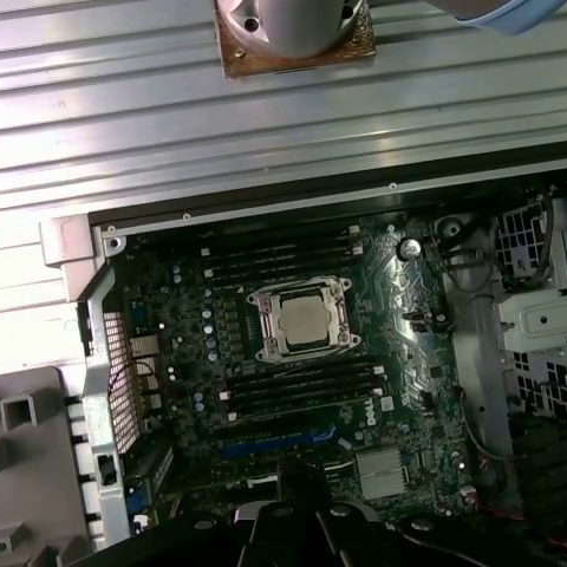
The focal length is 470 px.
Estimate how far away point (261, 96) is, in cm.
47.9
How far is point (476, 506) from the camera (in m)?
0.46
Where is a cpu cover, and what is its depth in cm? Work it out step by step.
Position in the image: (264, 326)
Endpoints: (261, 327), (345, 312)
Size in the image = sqrt((345 - 261)^2 + (327 - 312)^2) = 85 px
True size ≈ 8.2 cm
Depth = focal length * true size / size in the image = 470 * 8.2 / 85 = 45.3 cm
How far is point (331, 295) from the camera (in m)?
0.45
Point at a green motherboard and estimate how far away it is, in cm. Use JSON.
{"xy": [186, 354], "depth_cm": 45.2}
